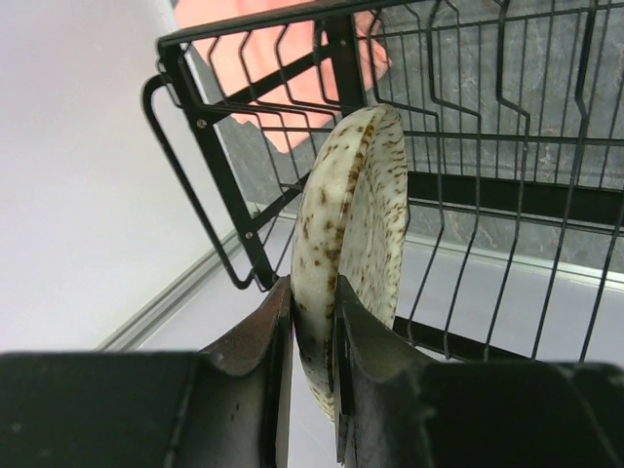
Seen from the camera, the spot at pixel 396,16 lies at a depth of 36.3 centimeters.
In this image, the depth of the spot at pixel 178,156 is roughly 60.2 centimeters.
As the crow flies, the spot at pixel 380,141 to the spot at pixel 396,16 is 26.8 centimeters.
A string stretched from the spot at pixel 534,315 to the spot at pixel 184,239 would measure 52.5 centimeters.
